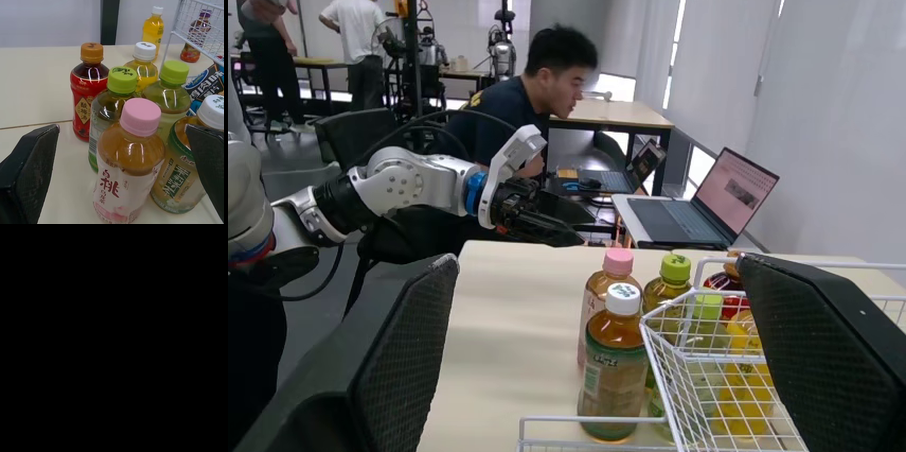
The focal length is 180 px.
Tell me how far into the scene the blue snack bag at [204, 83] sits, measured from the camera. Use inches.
Around 12.9 inches.
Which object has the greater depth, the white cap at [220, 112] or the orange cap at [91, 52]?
The orange cap is further.
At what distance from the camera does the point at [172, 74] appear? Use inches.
That's 7.9 inches.
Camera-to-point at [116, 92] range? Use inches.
Estimated at 7.5 inches.
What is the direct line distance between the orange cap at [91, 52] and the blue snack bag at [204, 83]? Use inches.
Just about 8.5 inches.
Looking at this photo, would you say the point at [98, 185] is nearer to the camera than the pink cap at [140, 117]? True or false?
false
